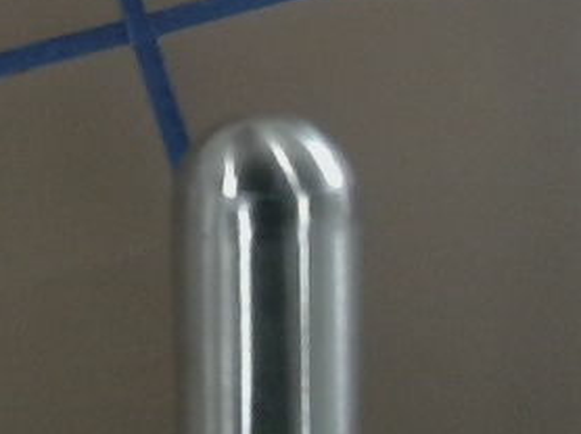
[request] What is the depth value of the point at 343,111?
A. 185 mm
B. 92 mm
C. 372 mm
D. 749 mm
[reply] C.
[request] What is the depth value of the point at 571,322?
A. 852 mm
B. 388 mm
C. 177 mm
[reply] B.
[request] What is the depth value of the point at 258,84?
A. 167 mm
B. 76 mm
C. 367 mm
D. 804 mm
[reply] C.
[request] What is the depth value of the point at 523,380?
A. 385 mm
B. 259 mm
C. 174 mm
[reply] A.
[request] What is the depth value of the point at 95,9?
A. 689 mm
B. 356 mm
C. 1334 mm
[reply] B.
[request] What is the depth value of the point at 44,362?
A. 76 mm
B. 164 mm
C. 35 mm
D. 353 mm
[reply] D.
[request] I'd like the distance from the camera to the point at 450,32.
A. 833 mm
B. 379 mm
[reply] B.
